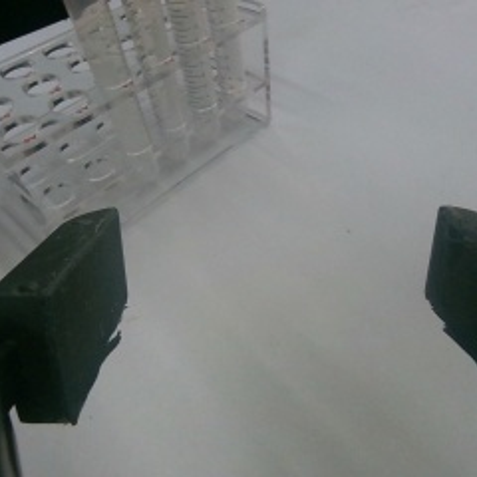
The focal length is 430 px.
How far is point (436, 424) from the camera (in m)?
0.155
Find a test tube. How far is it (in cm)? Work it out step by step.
Position in the image: (124, 112)
Opposite edges: (102, 90), (132, 79)
Span in the image = √((132 − 102)² + (90 − 79)²) = 32 px
Physical span ≈ 1.4 cm
Depth = focal length × physical span / span in the image = 430 × 1.4 / 32 = 18.8 cm
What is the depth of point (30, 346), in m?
0.070
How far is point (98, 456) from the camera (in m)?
0.158
